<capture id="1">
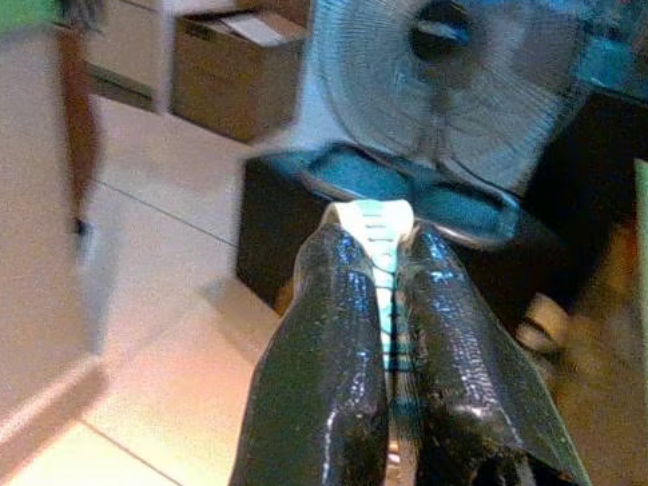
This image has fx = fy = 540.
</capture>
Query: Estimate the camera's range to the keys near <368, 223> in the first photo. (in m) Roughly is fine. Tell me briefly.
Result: 0.10 metres or so.
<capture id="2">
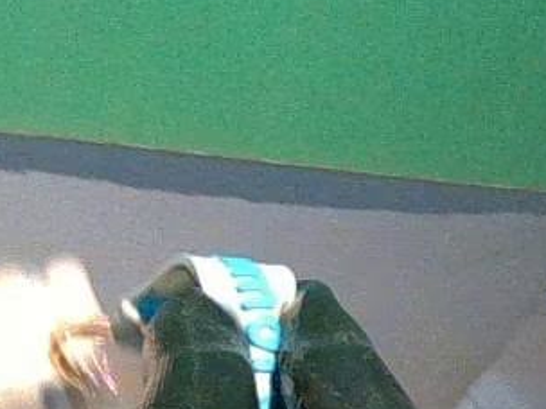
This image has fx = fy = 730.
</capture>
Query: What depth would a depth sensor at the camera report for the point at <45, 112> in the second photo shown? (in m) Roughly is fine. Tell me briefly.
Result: Close to 0.34 metres.
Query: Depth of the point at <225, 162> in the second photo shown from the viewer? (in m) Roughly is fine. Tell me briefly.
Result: Estimated at 0.39 metres.
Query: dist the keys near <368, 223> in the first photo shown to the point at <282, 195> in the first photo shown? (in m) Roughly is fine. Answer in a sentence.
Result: My estimate is 0.82 metres.
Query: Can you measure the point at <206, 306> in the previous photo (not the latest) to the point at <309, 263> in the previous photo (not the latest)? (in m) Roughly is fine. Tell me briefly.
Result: Straight line: 0.98 metres.
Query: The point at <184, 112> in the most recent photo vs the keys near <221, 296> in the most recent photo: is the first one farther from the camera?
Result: yes
